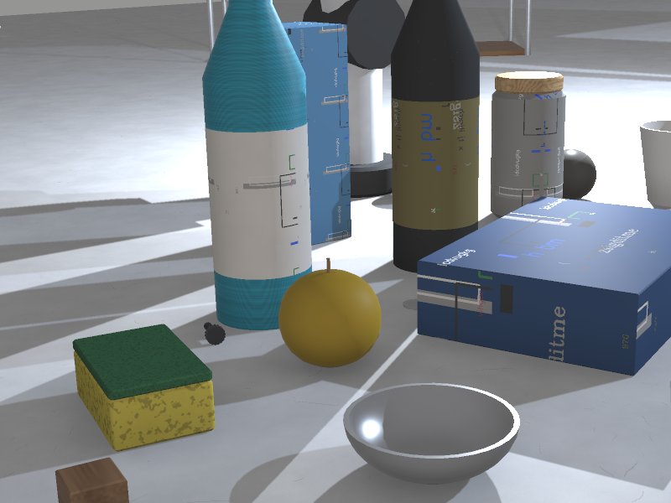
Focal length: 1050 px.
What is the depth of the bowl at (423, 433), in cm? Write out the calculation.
Physical size: about 8.9 cm
Edges: (346, 433), (517, 433)
Apparent size = 517 - 346 = 171 px
Distance from the camera = focal length * physical size / apparent size = 1050 * 8.9 / 171 = 54.6 cm
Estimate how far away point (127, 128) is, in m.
1.729
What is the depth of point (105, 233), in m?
1.078
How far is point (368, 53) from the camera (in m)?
1.165
